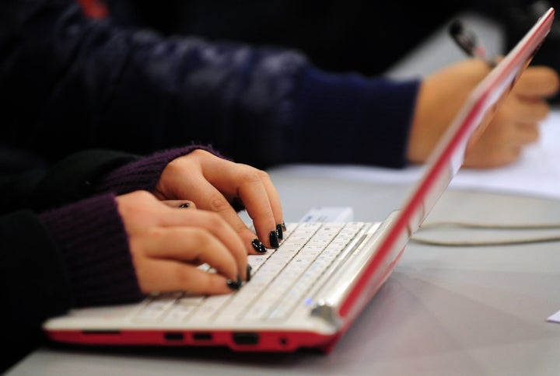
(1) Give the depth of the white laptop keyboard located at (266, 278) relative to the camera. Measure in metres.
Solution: It's roughly 0.552m from the lens.
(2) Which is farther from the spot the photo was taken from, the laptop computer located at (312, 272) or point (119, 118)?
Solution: That's point (119, 118).
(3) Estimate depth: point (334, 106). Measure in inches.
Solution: It's roughly 36.3in from the lens.
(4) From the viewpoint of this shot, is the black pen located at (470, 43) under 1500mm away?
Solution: Yes.
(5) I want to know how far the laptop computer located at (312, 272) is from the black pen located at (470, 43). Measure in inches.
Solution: Roughly 17.3in.
